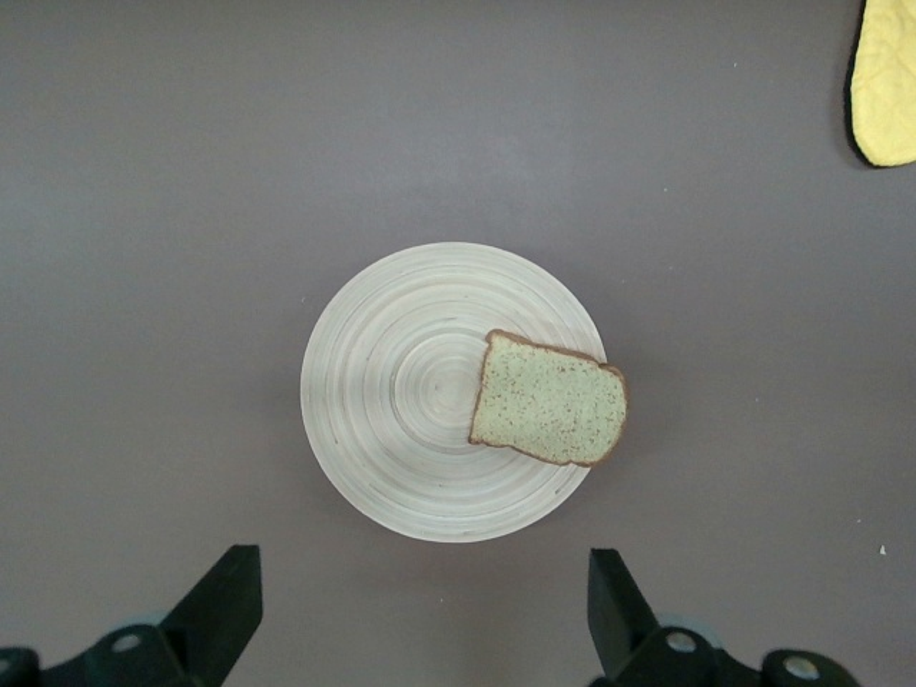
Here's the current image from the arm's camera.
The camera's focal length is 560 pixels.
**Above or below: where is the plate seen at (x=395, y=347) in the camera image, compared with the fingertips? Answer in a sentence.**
The plate seen at (x=395, y=347) appears above the fingertips in the camera image.

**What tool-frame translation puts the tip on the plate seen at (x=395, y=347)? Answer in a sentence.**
The end effector reaches the plate seen at (x=395, y=347) with its fingertips after moving 5.6 cm to the left, 3.1 cm up and 39.0 cm forward.

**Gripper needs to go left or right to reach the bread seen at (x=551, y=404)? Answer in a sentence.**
Relative to my fingers, the bread seen at (x=551, y=404) is on my right.

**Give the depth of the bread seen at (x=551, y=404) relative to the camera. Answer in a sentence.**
The camera sees the bread seen at (x=551, y=404) at a depth of 52.4 cm.

